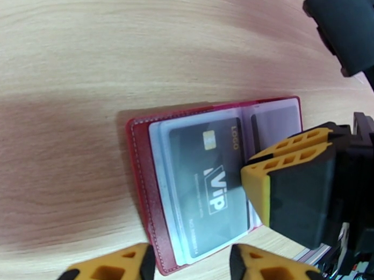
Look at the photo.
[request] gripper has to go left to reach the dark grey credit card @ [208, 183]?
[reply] No.
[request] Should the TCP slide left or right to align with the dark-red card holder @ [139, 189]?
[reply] left
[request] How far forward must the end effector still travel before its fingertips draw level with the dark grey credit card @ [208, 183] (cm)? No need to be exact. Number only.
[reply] 5
